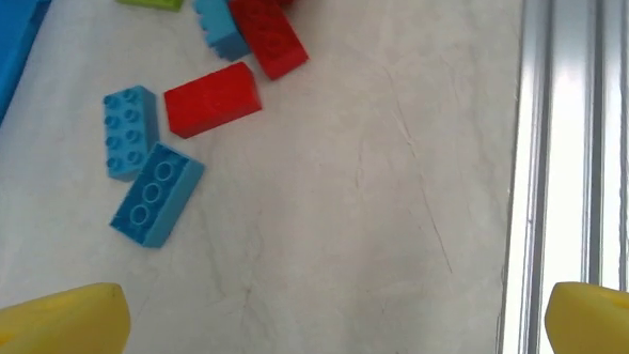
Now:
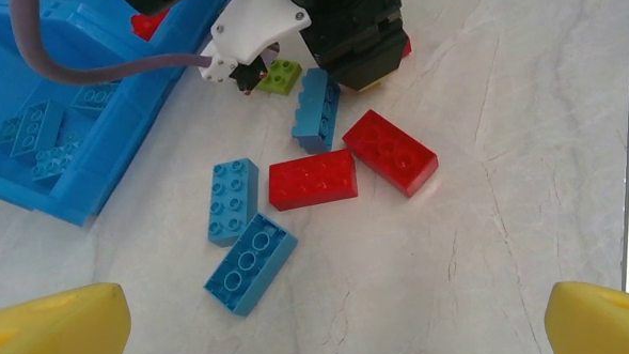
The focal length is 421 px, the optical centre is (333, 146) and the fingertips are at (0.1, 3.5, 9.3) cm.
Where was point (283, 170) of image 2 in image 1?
[180, 94]
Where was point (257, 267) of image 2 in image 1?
[163, 198]
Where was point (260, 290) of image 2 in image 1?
[170, 220]
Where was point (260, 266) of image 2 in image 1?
[165, 197]
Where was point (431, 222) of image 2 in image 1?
[338, 132]
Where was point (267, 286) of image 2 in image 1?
[178, 215]
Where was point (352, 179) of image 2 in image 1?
[255, 94]
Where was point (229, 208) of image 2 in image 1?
[125, 140]
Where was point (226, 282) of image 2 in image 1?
[133, 217]
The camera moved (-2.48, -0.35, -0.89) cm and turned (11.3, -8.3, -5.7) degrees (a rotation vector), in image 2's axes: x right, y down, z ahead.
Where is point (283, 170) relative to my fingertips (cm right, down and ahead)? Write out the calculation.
In image 1: (180, 94)
Lens distortion: small
With the camera's turn undone = (180, 94) rotated by (-11.3, 8.3, 5.7) degrees = (249, 166)
Shift in x = 249 - 283 = -34 px
Pixels from centre = 249 - 333 = -84 px
Depth = (focal length × move right - pixels from centre × move ahead) / shift = (421 × (-2.48) - (-84) × (-0.89)) / (-34) = (-1044.08 - 74.76) / (-34) = -1118.84 / (-34) = 32.9 cm
Right of the camera = (x - centre x) × depth / focal length = (283 - 333) × 32.9 / 421 = -3.9 cm
Down from the camera = (y - centre y) × depth / focal length = (170 - 146) × 32.9 / 421 = 1.9 cm
From the fingertips = (right, down, depth) - fingertips = (-3.9, 1.9, 32.9) - (0.1, 3.5, 9.3) = (-4.0, -1.6, 23.6) cm
Between the fingers? no
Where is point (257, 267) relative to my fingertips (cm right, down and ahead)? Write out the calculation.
In image 1: (163, 198)
Lens distortion: small
With the camera's turn undone = (163, 198) rotated by (-11.3, 8.3, 5.7) degrees = (217, 266)
Shift in x = 217 - 257 = -40 px
Pixels from centre = 217 - 333 = -116 px
Depth = (focal length × move right - pixels from centre × move ahead) / shift = (421 × (-2.48) - (-116) × (-0.89)) / (-40) = (-1044.08 - 103.24) / (-40) = -1147.32 / (-40) = 28.7 cm
Right of the camera = (x - centre x) × depth / focal length = (257 - 333) × 28.7 / 421 = -5.2 cm
Down from the camera = (y - centre y) × depth / focal length = (267 - 146) × 28.7 / 421 = 8.2 cm
From the fingertips = (right, down, depth) - fingertips = (-5.2, 8.2, 28.7) - (0.1, 3.5, 9.3) = (-5.3, 4.7, 19.4) cm
Between the fingers? no
